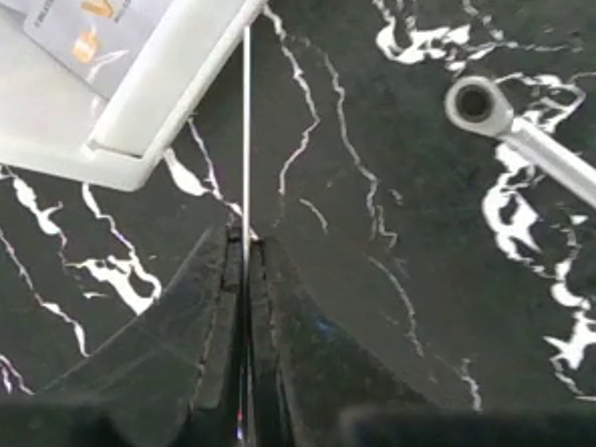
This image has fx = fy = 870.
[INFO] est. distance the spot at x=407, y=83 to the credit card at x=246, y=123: 63 mm
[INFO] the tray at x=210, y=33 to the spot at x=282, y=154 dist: 63 mm
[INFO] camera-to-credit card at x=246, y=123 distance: 327 mm
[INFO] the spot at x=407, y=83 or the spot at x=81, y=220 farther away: the spot at x=81, y=220
